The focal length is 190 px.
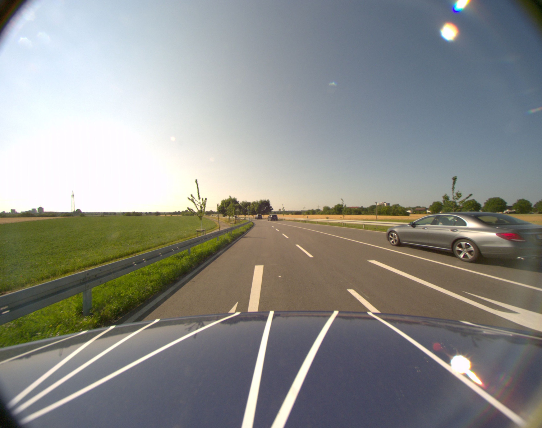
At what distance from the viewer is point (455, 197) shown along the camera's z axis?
1385 centimetres

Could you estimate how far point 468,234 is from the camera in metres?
5.41

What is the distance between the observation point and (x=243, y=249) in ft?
32.0

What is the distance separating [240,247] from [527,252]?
9515mm

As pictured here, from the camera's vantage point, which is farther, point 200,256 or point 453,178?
point 453,178

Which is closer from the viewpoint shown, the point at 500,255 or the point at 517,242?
the point at 517,242

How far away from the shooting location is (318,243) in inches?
429

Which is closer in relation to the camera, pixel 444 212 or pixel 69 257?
pixel 444 212

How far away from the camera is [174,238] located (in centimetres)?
2762

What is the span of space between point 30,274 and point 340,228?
24005 millimetres

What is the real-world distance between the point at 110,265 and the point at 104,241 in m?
13.9

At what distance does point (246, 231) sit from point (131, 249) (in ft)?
39.5

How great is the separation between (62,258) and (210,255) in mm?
17784

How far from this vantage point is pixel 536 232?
4198 mm

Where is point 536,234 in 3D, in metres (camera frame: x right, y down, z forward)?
(5.79, 0.40, 4.16)

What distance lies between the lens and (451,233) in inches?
234

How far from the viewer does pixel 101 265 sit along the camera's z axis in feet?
47.8

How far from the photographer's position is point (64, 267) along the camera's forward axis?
44.1 ft

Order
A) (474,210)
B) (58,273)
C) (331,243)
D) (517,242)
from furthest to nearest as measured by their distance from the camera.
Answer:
(474,210) > (58,273) > (331,243) > (517,242)

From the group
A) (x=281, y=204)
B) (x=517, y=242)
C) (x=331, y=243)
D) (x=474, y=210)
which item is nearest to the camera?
(x=517, y=242)

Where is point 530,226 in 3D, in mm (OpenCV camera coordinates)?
(5877, 245, 4330)

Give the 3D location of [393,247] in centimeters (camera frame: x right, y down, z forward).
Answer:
(561, 147, 883)

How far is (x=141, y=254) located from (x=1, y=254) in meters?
12.0
